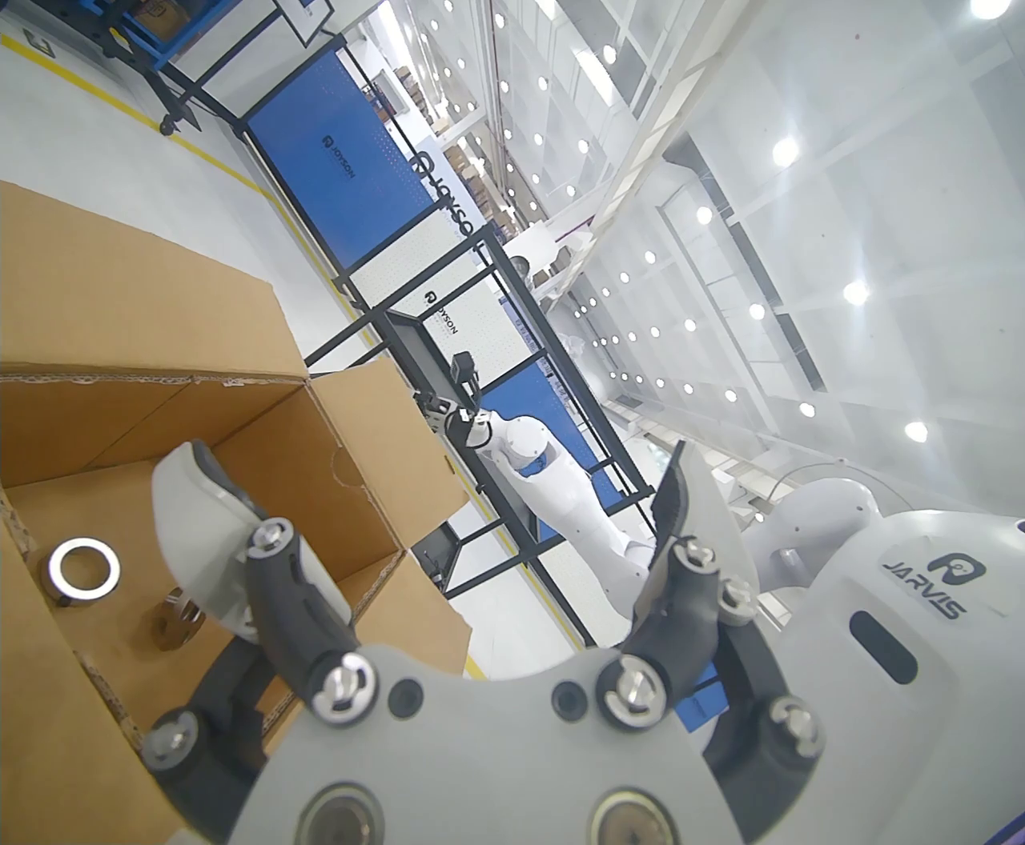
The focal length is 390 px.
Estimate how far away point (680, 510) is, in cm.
10.0
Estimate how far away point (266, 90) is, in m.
2.72
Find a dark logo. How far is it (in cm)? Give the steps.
Pixel: (336, 154)
Edge pixels: (324, 136), (352, 178)
Size in pixels = √((352 − 324)² + (178 − 136)²) = 50 px
Physical size ≈ 38.9 cm
Distance from the camera = focal length × physical size ÷ size in pixels = 390 × 38.9 ÷ 50 = 303.4 cm
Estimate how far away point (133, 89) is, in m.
1.80
